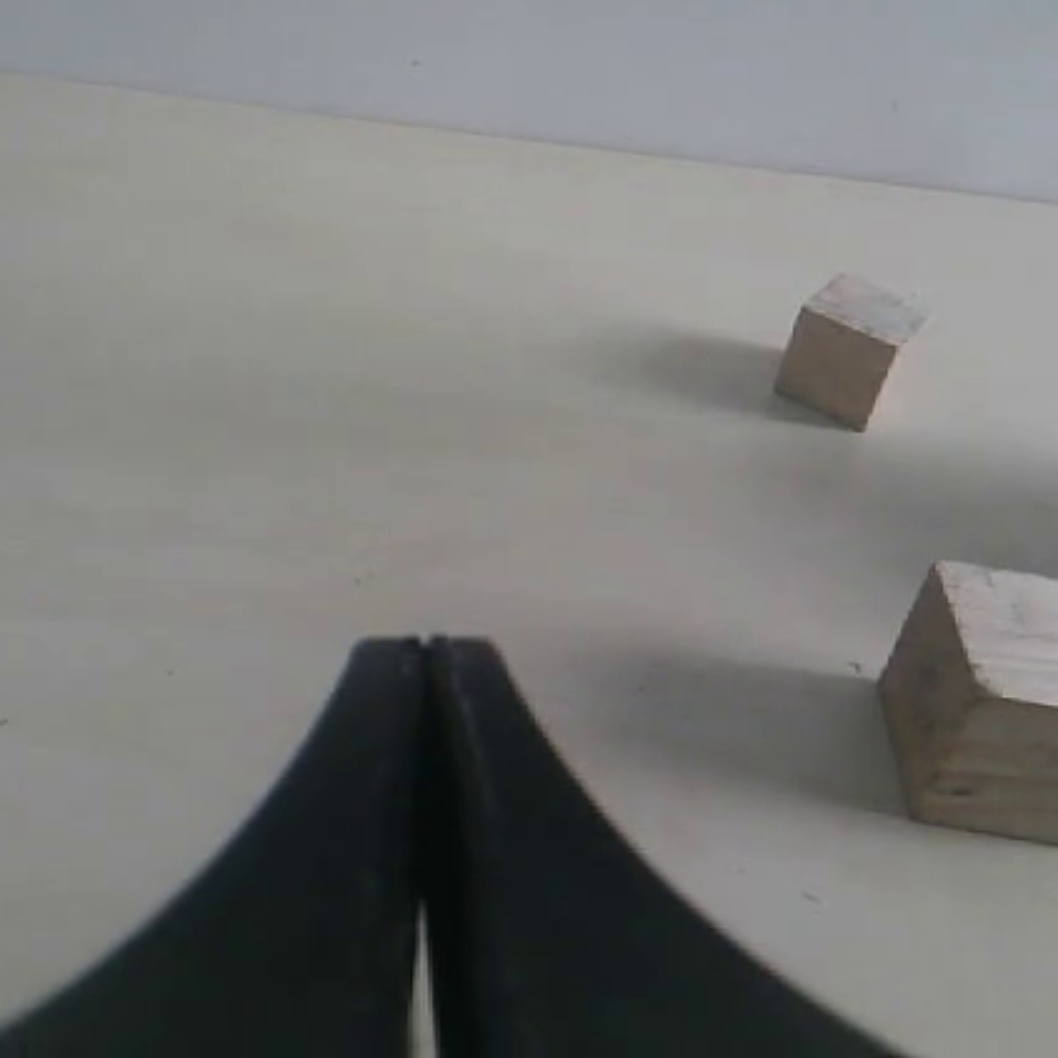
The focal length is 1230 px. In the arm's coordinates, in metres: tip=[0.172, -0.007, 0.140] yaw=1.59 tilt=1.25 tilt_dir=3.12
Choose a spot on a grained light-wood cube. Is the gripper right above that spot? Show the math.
Grained light-wood cube: at (1031, 714)
Where the gripper would land: below the image
Gap right in the image ~ 0.160 m
Gap up in the image ~ 0.115 m
Image right, in the arm's axes = (cos(yaw), sin(yaw)) = (cos(1.59), sin(1.59)) = (-0.019, 1.000)
Image up, in the arm's axes = (-sin(yaw), cos(yaw)) = (-1.000, -0.019)
Move = gap right * image right + gap up * image up = 0.160 * (-0.019, 1.000) + 0.115 * (-1.000, -0.019) = (-0.118, 0.158) m
Goal = tip + move = (0.172, -0.007) + (-0.118, 0.158) = (0.054, 0.151) m
Length of the move = sqrt((-0.118)**2 + 0.158**2) = 0.197 m
Lined up (within 0.02 m)? 0.197 >= 0.02, so no
